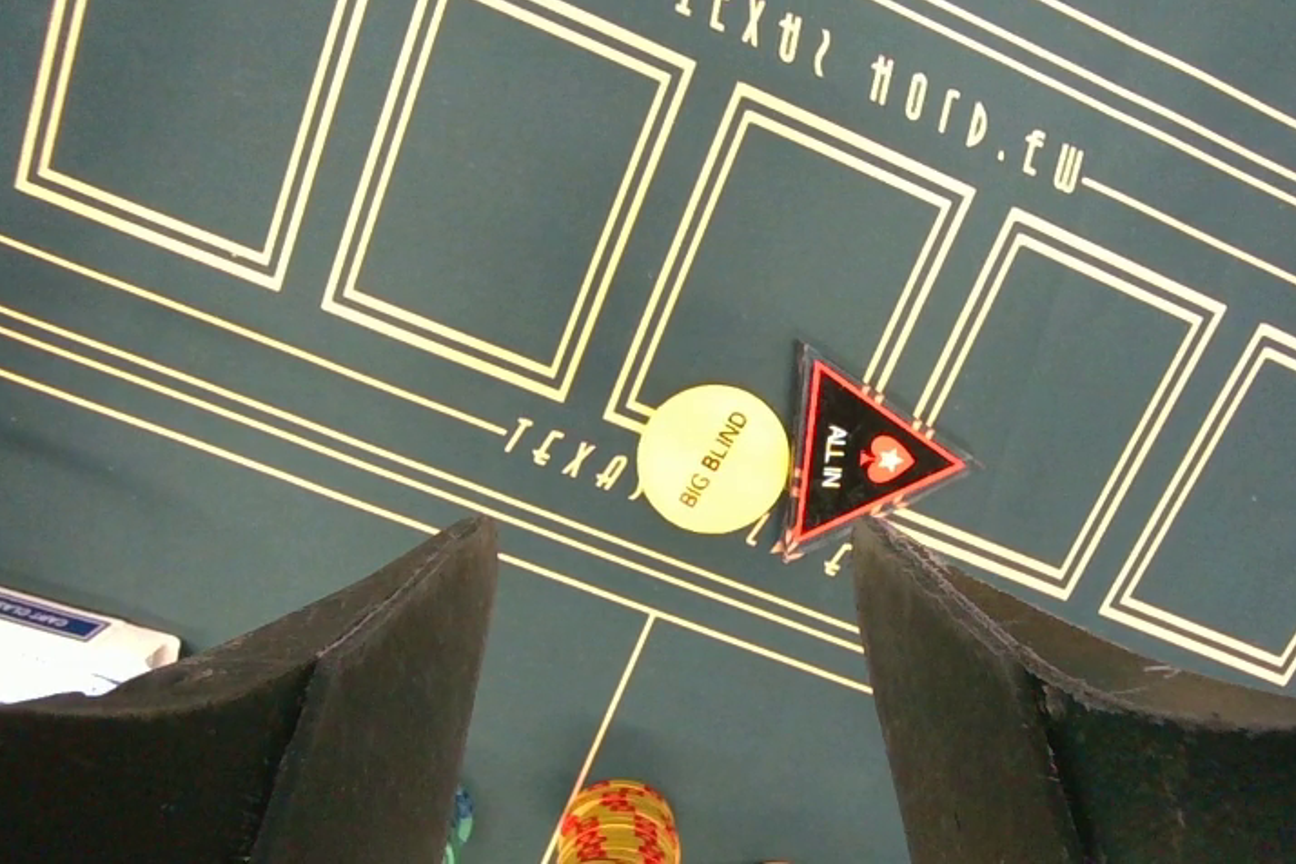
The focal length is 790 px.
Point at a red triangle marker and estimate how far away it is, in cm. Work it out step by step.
Location: (870, 463)
Edges: (797, 452), (962, 470)
Span in the image = √((962 − 797)² + (470 − 452)²) = 166 px
Actual span ≈ 5.3 cm
Depth = focal length × actual span ÷ span in the image = 790 × 5.3 ÷ 166 = 25.2 cm
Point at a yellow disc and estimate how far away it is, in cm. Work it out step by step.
Location: (714, 456)
Edges: (638, 459), (790, 459)
Span in the image = 790 − 638 = 152 px
Actual span ≈ 4.8 cm
Depth = focal length × actual span ÷ span in the image = 790 × 4.8 ÷ 152 = 24.9 cm
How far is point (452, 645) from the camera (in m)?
0.120
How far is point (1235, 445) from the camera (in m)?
0.259
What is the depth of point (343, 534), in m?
0.255
